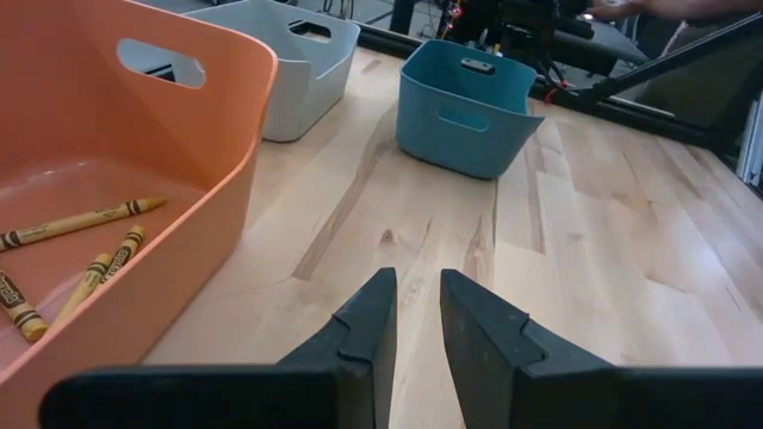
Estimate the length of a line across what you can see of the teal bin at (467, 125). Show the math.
Real span ≈ 12.8 cm
Edges: (400, 91), (534, 130)
Apparent span = √((534 − 400)² + (130 − 91)²) = 140 px
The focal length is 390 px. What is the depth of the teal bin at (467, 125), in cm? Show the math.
Depth = focal length × real span / apparent span = 390 × 12.8 / 140 = 35.7 cm
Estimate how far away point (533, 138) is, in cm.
51.2
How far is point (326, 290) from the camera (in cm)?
24.5
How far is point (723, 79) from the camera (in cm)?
64.5
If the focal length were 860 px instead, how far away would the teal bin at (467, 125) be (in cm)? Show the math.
Depth = focal length × real span / apparent span = 860 × 12.8 / 140 = 78.6 cm
